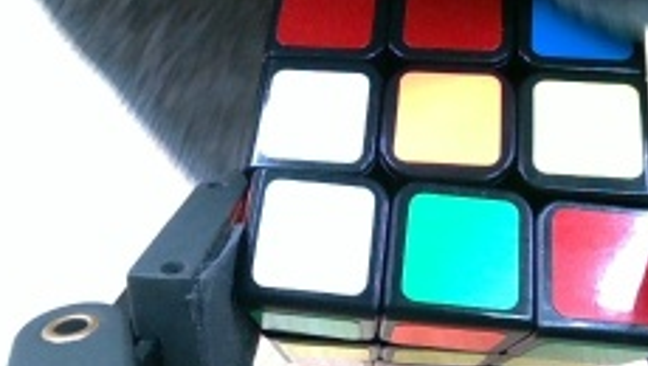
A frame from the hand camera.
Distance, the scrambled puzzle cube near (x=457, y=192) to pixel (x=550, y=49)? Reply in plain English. The distance separating the scrambled puzzle cube near (x=457, y=192) and pixel (x=550, y=49) is roughly 2.7 cm.
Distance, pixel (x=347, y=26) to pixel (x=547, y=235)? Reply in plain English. The distance separating pixel (x=347, y=26) and pixel (x=547, y=235) is roughly 4.4 cm.
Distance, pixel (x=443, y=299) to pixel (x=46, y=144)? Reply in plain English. The distance separating pixel (x=443, y=299) and pixel (x=46, y=144) is roughly 22.4 cm.
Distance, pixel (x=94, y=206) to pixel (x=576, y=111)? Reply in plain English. The distance separating pixel (x=94, y=206) and pixel (x=576, y=111) is roughly 18.9 cm.
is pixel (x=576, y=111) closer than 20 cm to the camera Yes.
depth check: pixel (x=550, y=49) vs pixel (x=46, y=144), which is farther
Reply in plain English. Checking pixel (x=550, y=49) against pixel (x=46, y=144), the farther from the camera turns out to be pixel (x=46, y=144).
